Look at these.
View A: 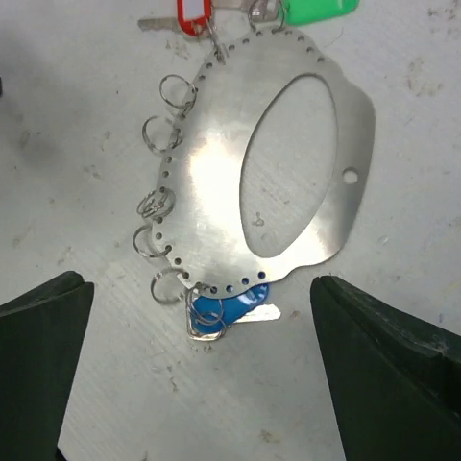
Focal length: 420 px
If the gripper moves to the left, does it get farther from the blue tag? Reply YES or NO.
YES
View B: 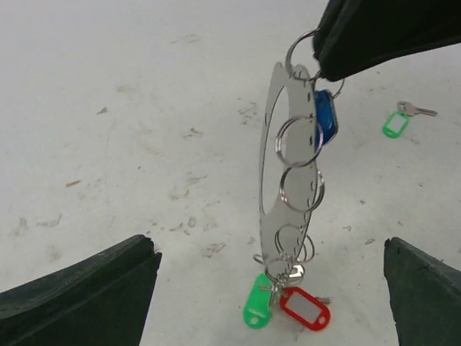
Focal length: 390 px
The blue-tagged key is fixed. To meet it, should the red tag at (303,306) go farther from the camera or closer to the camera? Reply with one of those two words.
closer
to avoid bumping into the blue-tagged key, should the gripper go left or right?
left
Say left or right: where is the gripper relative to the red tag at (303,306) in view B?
left
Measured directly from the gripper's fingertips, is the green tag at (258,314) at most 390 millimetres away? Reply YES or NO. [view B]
YES
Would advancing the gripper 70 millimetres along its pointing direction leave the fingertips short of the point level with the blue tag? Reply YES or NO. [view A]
NO
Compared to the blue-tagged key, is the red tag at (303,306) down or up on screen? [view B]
down
